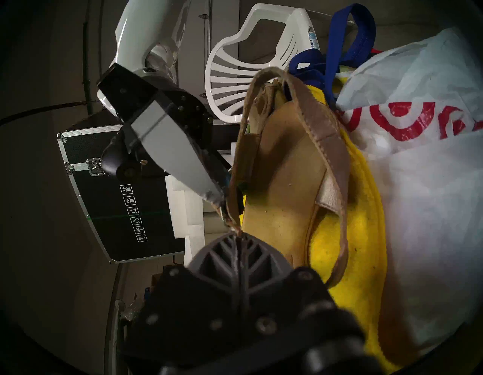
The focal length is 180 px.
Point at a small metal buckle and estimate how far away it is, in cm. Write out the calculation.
Position in the image: (94, 168)
Opposite edges: (92, 158), (98, 176)
Size in the image = √((98 - 92)² + (176 - 158)²) = 19 px
Actual size ≈ 10.9 cm
Depth = focal length · actual size / size in the image = 180 · 10.9 / 19 = 103.3 cm
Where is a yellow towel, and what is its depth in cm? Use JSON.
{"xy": [358, 293], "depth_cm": 9.6}
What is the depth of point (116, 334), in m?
1.589
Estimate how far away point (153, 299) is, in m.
0.060
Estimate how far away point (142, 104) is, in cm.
12.9
